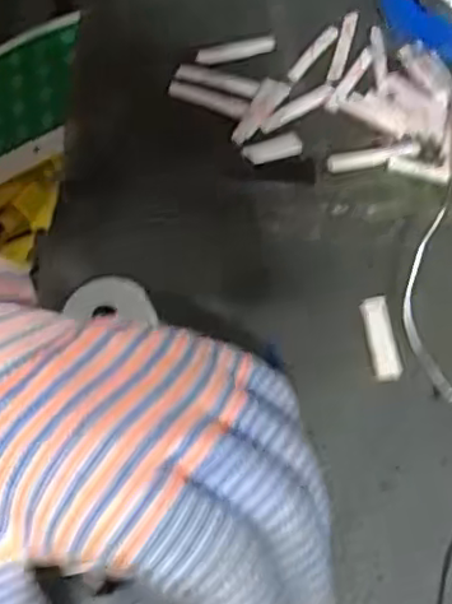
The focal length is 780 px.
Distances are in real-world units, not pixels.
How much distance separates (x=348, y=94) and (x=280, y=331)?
10.2cm

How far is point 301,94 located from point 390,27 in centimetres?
5.0

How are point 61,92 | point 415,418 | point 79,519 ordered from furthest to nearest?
1. point 61,92
2. point 415,418
3. point 79,519

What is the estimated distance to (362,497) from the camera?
240 mm

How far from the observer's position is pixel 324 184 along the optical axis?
11.19 inches

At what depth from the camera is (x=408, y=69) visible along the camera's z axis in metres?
0.300

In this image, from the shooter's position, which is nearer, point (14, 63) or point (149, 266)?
point (149, 266)

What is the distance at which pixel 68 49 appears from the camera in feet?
1.072

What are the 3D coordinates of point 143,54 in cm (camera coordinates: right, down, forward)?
(-3.4, -10.1, 31.5)

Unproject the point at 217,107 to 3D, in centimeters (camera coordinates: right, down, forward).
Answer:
(-0.3, -7.6, 30.3)

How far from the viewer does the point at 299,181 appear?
28.7 cm

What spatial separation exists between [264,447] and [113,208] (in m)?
0.128

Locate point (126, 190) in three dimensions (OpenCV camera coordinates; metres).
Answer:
(-0.037, -0.042, 0.295)

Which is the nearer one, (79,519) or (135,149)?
(79,519)

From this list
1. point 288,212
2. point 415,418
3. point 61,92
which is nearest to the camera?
point 415,418

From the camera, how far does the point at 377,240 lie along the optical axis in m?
0.271

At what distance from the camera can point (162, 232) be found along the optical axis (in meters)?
0.288

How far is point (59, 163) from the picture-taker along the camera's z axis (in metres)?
0.306

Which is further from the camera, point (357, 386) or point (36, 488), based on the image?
point (357, 386)

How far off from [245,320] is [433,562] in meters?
0.096

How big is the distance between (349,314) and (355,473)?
5.3 cm

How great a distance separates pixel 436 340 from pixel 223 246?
0.083 m

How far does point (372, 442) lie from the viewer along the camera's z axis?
245 millimetres
